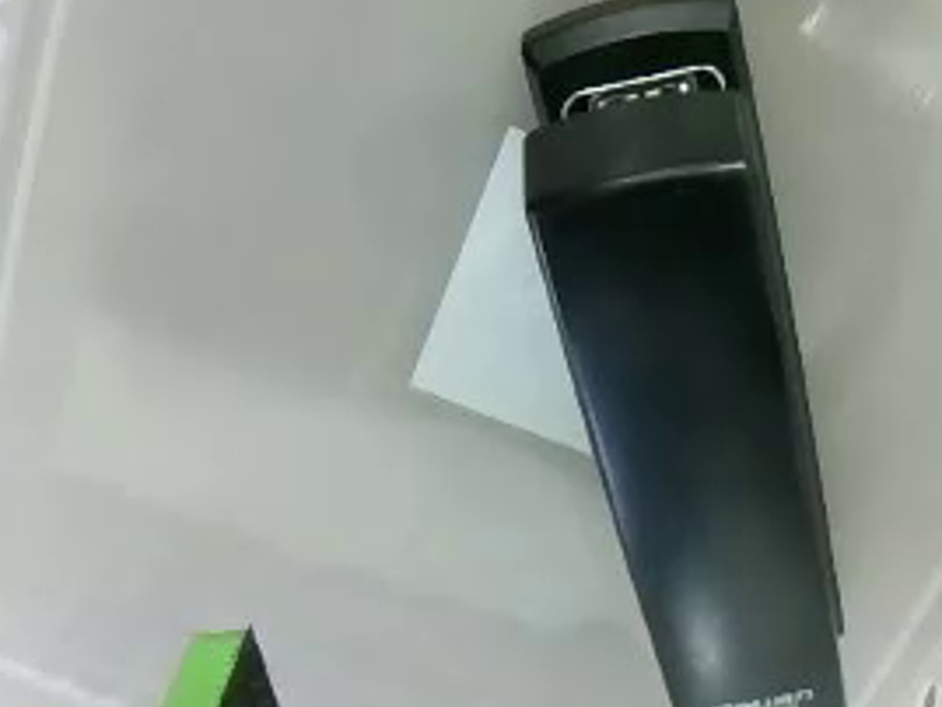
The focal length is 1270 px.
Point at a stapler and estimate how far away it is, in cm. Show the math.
Location: (681, 407)
Edges: (573, 391), (801, 351)
Size in the image = √((801 - 573)² + (391 - 351)²) = 231 px
Physical size ≈ 2.9 cm
Depth = focal length · physical size / size in the image = 1270 · 2.9 / 231 = 15.9 cm
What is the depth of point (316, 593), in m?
0.238
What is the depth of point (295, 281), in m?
0.212
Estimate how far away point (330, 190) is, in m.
0.206
